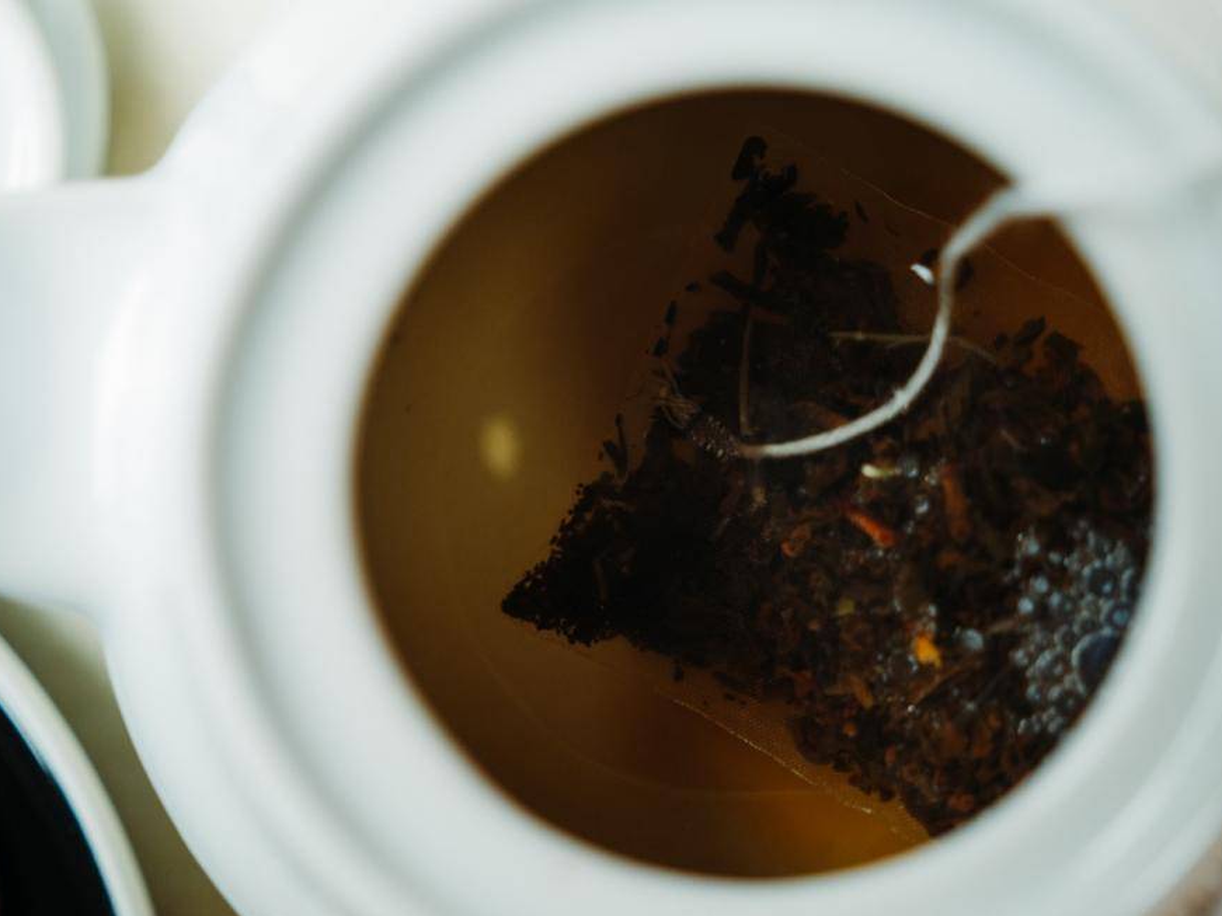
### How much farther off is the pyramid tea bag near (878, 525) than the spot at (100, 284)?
3.0 centimeters

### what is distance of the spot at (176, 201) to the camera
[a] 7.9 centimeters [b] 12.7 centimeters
[b] 12.7 centimeters

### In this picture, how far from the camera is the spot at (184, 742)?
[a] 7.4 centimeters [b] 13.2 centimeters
[b] 13.2 centimeters

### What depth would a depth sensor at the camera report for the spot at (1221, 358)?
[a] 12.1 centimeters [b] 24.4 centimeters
[a] 12.1 centimeters

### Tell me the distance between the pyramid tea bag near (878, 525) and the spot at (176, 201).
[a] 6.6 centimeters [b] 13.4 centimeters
[a] 6.6 centimeters

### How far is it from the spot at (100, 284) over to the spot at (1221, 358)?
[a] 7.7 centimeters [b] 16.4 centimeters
[a] 7.7 centimeters

